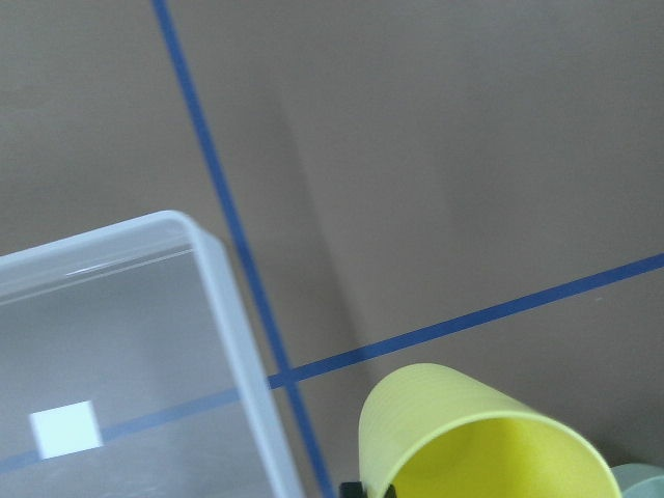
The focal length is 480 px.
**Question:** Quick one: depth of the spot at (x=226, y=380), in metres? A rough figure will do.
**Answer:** About 0.36 metres from the camera.

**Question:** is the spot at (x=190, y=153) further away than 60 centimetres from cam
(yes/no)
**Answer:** No.

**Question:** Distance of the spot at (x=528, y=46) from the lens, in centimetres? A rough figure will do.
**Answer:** I'd say 36 centimetres.

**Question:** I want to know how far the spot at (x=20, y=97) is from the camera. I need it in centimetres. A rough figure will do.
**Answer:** Around 35 centimetres.

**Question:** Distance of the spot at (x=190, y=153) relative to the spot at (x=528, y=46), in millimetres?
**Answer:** About 265 millimetres.

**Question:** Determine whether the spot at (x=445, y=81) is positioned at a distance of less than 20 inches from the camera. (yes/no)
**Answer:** Yes.

